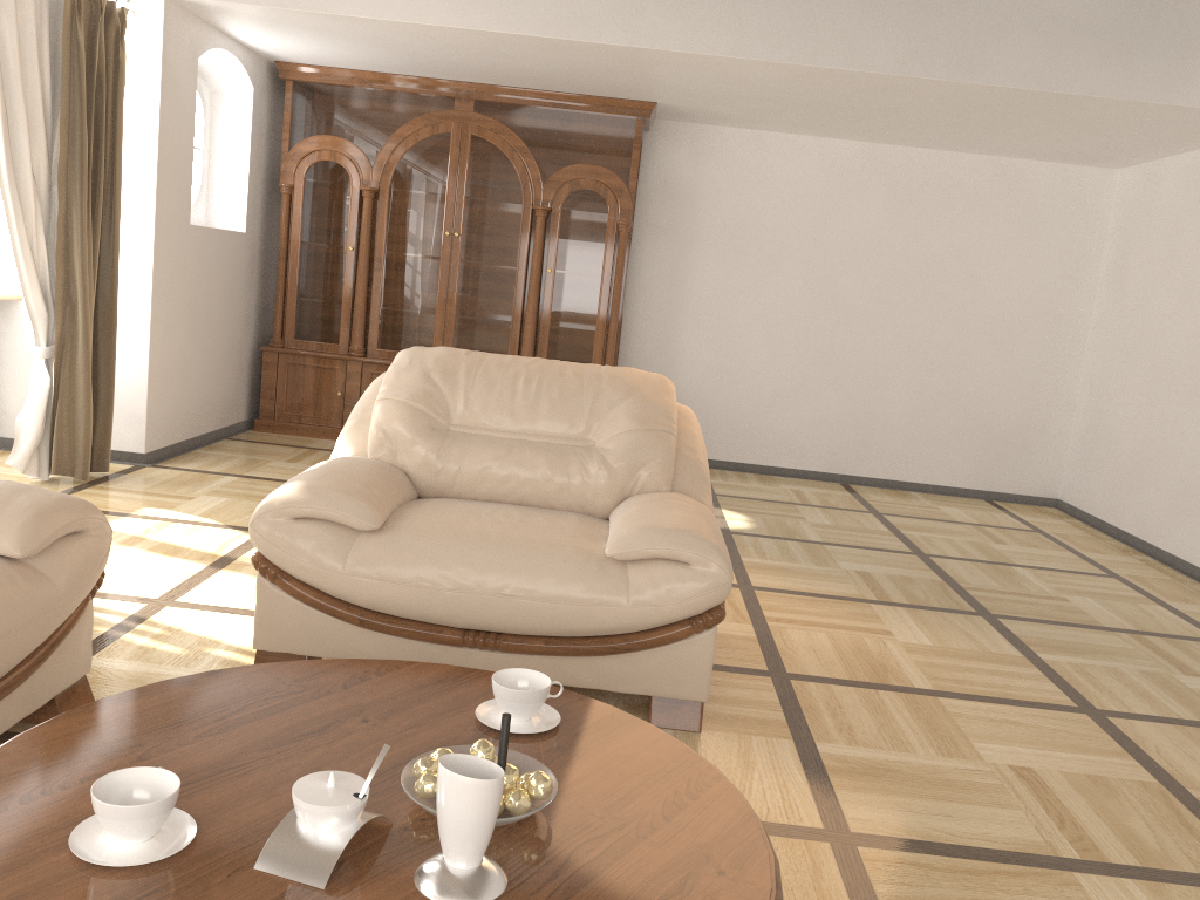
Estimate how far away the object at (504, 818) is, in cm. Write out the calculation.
Endpoints: (400, 776), (558, 792)
True size ≈ 23.2 cm
Size in the image = √((558 - 400)² + (792 - 776)²) = 159 px
Focal length ≈ 1040 px
Distance from the camera = focal length × true size / size in the image = 1040 × 23.2 / 159 = 151.7 cm
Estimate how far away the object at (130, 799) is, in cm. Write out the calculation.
Endpoints: (90, 794), (178, 794)
True size ≈ 11.3 cm
Size in the image = 178 - 90 = 88 px
Distance from the camera = focal length × true size / size in the image = 1040 × 11.3 / 88 = 133.5 cm
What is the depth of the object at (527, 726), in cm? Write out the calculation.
Endpoints: (475, 714), (560, 720)
True size ≈ 15.0 cm
Size in the image = √((560 - 475)² + (720 - 714)²) = 85 px
Distance from the camera = focal length × true size / size in the image = 1040 × 15.0 / 85 = 183.5 cm
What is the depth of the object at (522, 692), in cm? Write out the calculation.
Endpoints: (493, 692), (561, 692)
True size ≈ 11.9 cm
Size in the image = 561 - 493 = 68 px
Distance from the camera = focal length × true size / size in the image = 1040 × 11.9 / 68 = 182.0 cm
